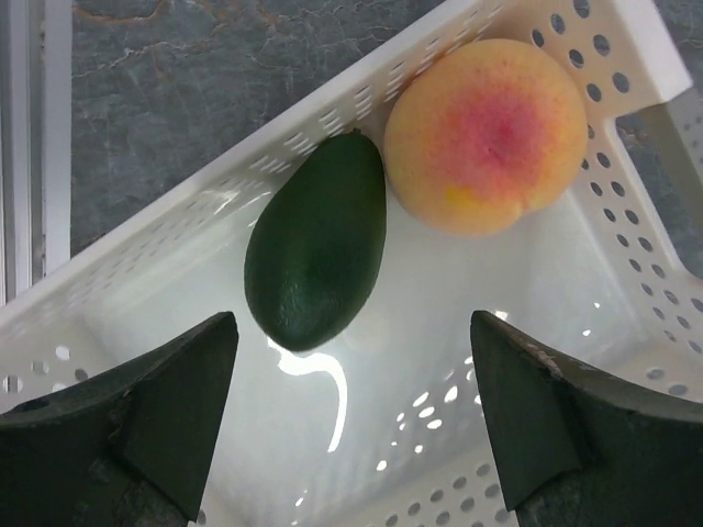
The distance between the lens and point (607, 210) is 20.9 cm.
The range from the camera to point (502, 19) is 16.9 cm.
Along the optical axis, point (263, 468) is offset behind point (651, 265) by 5.0 cm.
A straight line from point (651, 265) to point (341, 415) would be 18.0 cm long.
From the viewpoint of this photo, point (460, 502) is 22.1 cm away.
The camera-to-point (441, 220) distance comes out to 17.9 cm.
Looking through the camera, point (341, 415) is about 24.8 cm away.
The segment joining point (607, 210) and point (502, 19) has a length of 10.5 cm.
